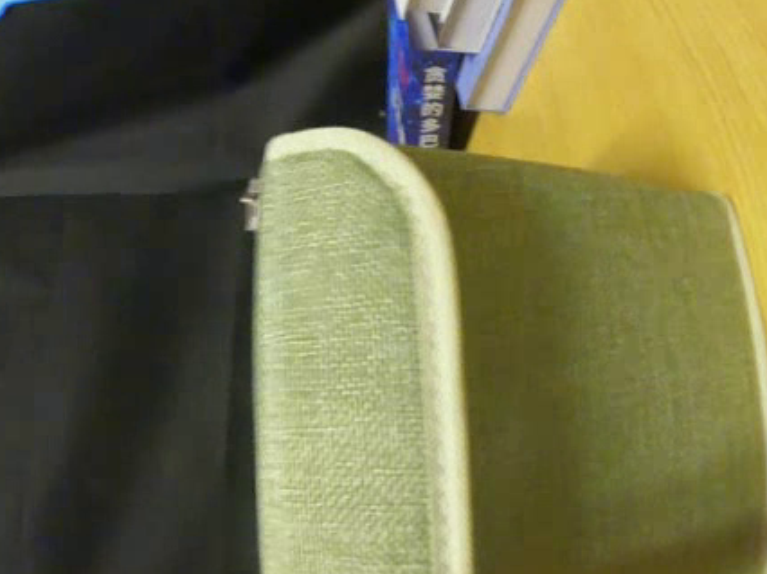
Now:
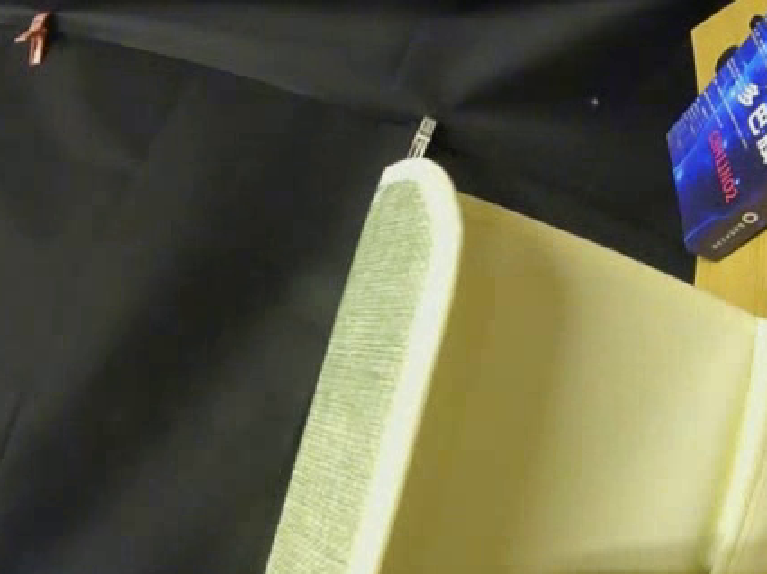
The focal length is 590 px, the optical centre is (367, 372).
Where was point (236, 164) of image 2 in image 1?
[119, 267]
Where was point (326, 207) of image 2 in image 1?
[196, 280]
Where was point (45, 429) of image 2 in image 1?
[48, 506]
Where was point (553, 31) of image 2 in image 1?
[310, 77]
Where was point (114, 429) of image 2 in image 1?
[96, 493]
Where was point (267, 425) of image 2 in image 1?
[205, 460]
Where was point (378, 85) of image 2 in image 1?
[207, 164]
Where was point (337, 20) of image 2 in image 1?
[149, 128]
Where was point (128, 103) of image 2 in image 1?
[25, 242]
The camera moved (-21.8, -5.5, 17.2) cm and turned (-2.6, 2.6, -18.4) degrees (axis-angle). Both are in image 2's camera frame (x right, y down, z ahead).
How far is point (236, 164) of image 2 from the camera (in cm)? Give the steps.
Same point in image 1: (119, 267)
Lens distortion: too large to triangulate
Depth by eye ≈ 84.9 cm
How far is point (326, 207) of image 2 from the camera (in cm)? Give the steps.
Same point in image 1: (196, 280)
Lens distortion: too large to triangulate
Depth by eye ≈ 86.1 cm
